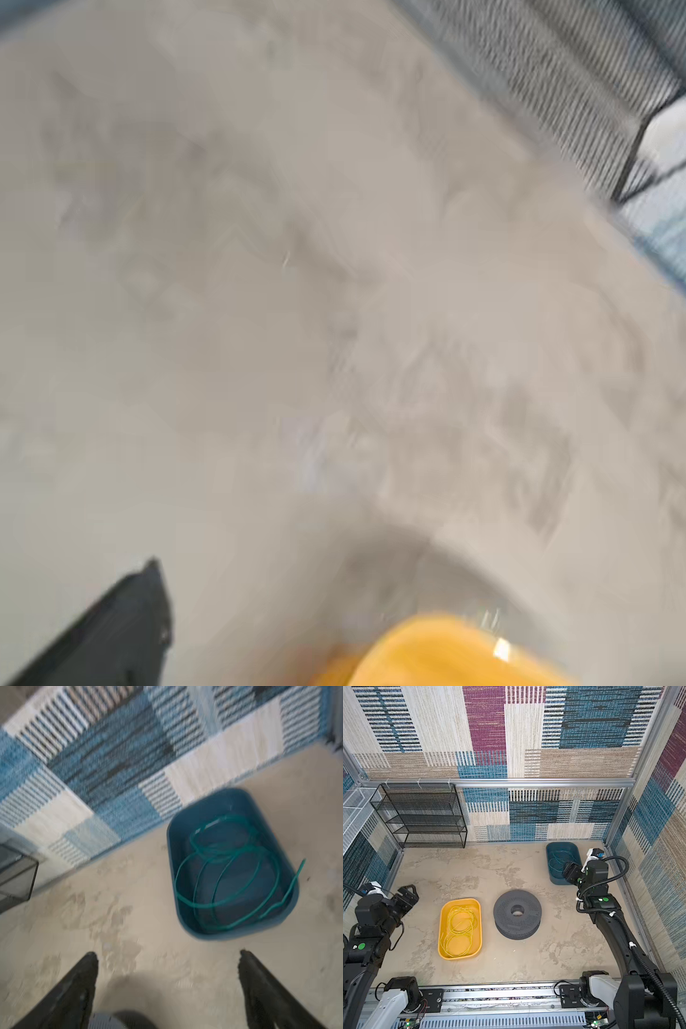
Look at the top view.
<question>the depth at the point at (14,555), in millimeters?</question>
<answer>292</answer>
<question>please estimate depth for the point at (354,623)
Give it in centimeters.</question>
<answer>34.3</answer>
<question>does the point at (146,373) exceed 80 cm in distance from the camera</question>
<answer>No.</answer>
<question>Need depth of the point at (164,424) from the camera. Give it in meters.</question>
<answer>0.333</answer>
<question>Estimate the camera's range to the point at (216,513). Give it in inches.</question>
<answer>13.0</answer>
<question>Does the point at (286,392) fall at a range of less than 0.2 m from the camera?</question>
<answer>No.</answer>
